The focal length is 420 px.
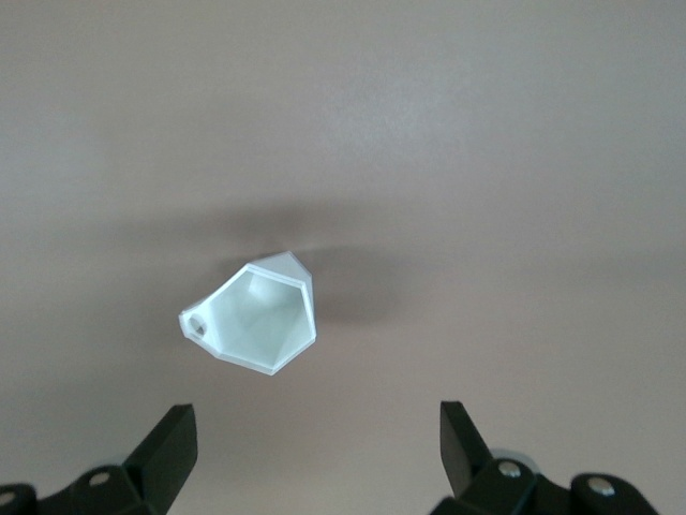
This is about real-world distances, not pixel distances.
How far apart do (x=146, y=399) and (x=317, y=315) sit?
0.21m

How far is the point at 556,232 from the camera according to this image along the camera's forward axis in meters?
0.40

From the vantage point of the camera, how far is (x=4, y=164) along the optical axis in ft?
1.25

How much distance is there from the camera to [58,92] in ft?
1.20

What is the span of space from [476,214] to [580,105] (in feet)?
0.43

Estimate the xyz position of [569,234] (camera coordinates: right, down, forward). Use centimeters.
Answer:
(21.5, -2.4, 39.6)

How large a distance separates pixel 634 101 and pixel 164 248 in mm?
455

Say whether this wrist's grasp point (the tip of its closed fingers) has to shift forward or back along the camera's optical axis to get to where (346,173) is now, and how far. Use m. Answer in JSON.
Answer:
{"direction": "forward", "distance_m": 0.222}

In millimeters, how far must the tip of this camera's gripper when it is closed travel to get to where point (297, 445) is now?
326

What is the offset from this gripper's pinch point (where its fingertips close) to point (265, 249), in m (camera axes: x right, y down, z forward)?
(-0.067, -0.069, 0.239)

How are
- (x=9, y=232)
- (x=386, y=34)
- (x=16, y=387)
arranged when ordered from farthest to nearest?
(x=16, y=387), (x=9, y=232), (x=386, y=34)

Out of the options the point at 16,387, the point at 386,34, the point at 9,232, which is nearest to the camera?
the point at 386,34

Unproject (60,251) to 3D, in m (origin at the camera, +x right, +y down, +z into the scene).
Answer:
(-0.278, -0.007, 0.401)

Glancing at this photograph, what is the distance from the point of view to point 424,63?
1.184 ft

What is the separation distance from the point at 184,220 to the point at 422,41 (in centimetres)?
27.0

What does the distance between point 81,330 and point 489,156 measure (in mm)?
437

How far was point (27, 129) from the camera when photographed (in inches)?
14.71

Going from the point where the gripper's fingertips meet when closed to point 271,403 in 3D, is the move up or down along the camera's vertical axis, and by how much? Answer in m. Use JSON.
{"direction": "down", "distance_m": 0.094}

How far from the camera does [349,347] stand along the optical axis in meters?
0.43

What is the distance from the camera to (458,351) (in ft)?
1.40

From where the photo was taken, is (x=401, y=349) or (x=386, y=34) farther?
(x=401, y=349)

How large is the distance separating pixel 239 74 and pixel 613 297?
41.6 cm

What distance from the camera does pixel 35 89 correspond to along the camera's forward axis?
1.199 feet

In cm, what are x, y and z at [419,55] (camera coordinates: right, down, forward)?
(6.4, -17.7, 35.9)

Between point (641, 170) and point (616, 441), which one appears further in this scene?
point (616, 441)

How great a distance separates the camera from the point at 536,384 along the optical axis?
435 mm
